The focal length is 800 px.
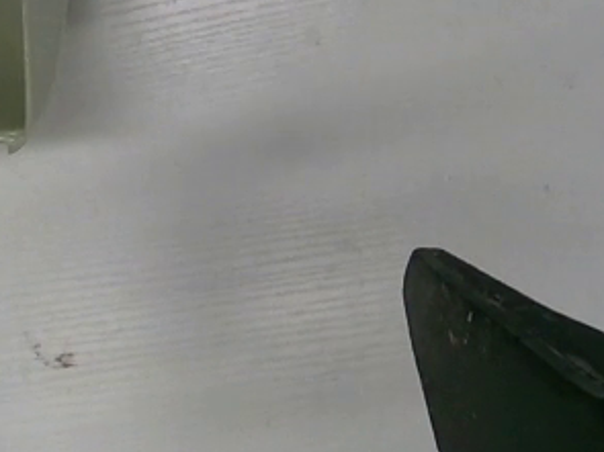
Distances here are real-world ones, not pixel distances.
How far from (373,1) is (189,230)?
109 mm

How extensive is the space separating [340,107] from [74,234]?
0.112 metres

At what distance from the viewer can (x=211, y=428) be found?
31.9 cm

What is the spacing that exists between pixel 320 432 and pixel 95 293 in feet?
0.340

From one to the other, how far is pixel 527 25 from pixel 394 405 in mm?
153

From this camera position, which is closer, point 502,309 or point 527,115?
point 502,309

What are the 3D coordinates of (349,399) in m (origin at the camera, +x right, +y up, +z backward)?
(0.017, -0.067, -0.322)

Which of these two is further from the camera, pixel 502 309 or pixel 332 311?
pixel 332 311

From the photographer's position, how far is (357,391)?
32.1 cm

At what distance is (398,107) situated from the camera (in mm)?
301

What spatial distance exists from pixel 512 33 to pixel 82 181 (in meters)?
0.168

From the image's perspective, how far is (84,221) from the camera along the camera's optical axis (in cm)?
29.9

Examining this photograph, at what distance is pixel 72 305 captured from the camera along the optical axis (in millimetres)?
305

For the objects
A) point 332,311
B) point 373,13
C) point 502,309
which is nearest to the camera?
point 502,309

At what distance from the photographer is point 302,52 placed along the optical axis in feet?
0.966

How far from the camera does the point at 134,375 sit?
31.3 centimetres

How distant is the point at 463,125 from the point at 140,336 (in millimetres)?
146

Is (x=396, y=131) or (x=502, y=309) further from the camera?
(x=396, y=131)

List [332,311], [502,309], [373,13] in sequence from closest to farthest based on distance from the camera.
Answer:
[502,309]
[373,13]
[332,311]

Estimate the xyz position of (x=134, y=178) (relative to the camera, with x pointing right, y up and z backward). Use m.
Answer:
(-0.064, 0.018, -0.298)

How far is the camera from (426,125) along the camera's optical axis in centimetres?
30.4

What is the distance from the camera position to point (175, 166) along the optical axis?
298 mm

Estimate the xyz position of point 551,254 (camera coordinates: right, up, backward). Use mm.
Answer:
(93, -10, -317)
